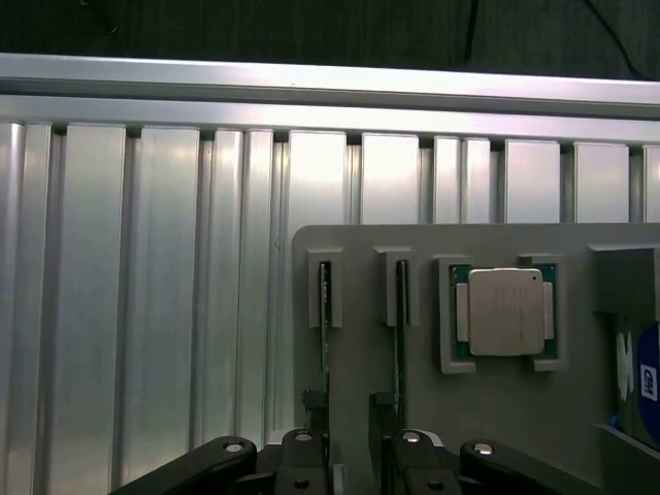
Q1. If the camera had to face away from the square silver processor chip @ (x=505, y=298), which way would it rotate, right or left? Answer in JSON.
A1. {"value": "left"}

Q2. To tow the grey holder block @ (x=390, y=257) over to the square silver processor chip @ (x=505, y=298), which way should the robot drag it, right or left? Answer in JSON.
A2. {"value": "right"}

